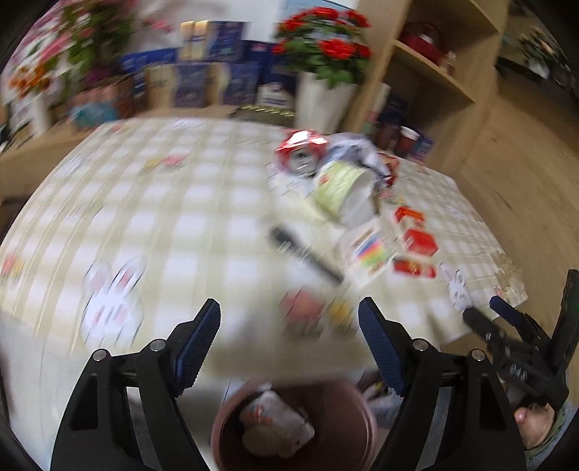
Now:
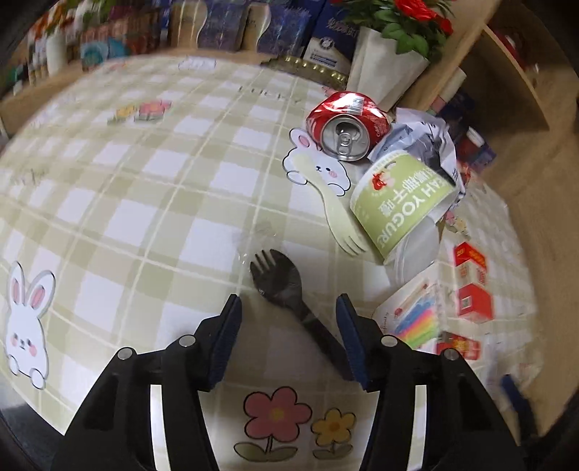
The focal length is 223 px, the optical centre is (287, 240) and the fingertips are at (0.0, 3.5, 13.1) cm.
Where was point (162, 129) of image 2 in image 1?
[186, 173]
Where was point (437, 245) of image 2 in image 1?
[372, 208]
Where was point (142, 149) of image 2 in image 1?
[180, 186]
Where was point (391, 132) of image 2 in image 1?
[328, 151]
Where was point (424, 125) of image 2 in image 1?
[350, 141]
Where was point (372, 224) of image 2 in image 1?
[325, 203]
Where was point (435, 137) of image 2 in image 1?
[359, 146]
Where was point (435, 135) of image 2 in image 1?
[359, 145]
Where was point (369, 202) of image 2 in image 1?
[321, 192]
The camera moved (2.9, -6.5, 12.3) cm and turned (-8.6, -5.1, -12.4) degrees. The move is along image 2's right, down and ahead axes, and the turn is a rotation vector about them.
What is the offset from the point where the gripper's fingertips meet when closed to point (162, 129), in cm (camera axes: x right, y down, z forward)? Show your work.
Match in image 1: (186, 173)
Lens distortion: too large to triangulate
Depth by eye ≈ 18.3 cm
Right of the camera ≈ -13.0 cm
Down from the camera ≈ -11.5 cm
From the fingertips = (right, down, depth) - fingertips = (-13.0, -11.5, 18.3) - (0.0, 3.5, 13.1) = (-13.0, -15.0, 5.2) cm
Is that point where the fingertips would close? no
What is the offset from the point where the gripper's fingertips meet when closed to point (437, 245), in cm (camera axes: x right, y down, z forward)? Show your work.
Match in image 1: (372, 208)
Lens distortion: significant, but it mostly cancels in the depth
Without the rotation = (372, 208) rotated by (8.6, 5.1, 12.4) degrees = (407, 194)
Disparity in y = 194 - 245 = -51 px
Pixels from centre = 194 - 240 = -46 px
Depth = (focal length * move down - pixels from centre * move ahead) / disparity = (223 * (-6.5) - (-46) * 12.3) / (-51) = (-1449.5 - (-565.8)) / (-51) = -883.7 / (-51) = 17.3 cm
Right of the camera ≈ 13.8 cm
Down from the camera ≈ 0.4 cm
From the fingertips = (right, down, depth) - fingertips = (13.8, 0.4, 17.3) - (0.0, 3.5, 13.1) = (13.8, -3.1, 4.2) cm
Is that point where the fingertips would close? no
